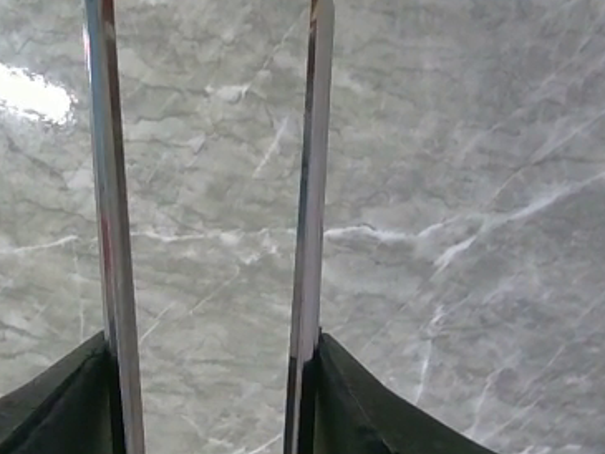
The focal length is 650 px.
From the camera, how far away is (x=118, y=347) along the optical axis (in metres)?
0.13

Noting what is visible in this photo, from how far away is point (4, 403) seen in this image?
0.10m

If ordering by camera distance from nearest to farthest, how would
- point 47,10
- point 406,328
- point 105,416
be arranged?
point 105,416 → point 47,10 → point 406,328

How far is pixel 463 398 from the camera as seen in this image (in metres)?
0.34

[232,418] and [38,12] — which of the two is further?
[232,418]

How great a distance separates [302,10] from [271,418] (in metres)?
0.20

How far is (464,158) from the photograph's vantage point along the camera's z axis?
28.5 centimetres

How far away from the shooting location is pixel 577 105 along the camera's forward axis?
0.910ft

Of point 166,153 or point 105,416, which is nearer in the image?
point 105,416

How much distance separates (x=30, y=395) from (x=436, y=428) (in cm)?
6.2

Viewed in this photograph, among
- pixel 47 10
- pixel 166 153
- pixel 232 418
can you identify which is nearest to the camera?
pixel 47 10

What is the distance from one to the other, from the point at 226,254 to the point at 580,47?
16.8 cm

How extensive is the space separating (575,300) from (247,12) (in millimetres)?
199

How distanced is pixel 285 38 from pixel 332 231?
0.09m

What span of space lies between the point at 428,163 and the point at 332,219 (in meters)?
0.05

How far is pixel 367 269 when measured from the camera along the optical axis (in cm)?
30.6

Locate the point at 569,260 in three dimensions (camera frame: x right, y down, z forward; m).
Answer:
(0.120, 0.016, 0.307)

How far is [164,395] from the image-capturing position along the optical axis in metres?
0.33

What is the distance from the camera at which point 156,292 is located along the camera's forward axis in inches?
12.13

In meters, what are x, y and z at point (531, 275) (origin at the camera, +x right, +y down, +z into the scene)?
(0.104, 0.023, 0.310)

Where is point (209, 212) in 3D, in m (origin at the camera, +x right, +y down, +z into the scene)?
(-0.042, -0.006, 0.292)

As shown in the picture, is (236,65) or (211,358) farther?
(211,358)

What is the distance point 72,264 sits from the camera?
301 millimetres
